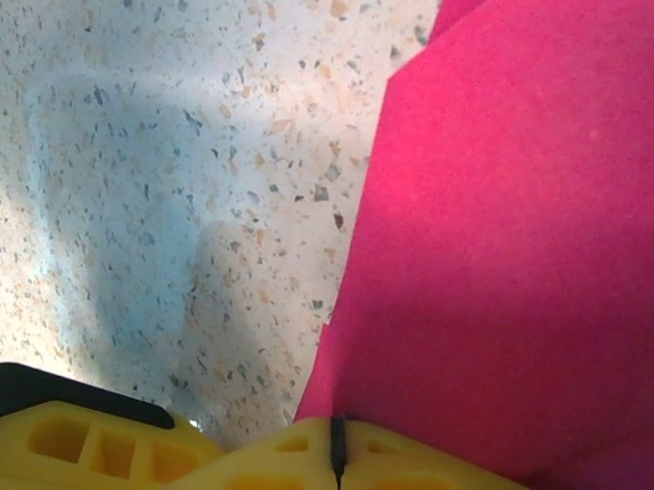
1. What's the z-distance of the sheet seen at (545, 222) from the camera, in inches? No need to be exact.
2 inches
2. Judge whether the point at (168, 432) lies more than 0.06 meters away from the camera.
Yes
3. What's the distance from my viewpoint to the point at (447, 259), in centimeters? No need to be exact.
7 centimeters
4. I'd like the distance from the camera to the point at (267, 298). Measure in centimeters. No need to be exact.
10 centimeters
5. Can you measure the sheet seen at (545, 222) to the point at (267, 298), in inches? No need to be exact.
2 inches
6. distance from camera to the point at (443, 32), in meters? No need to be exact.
0.07 meters
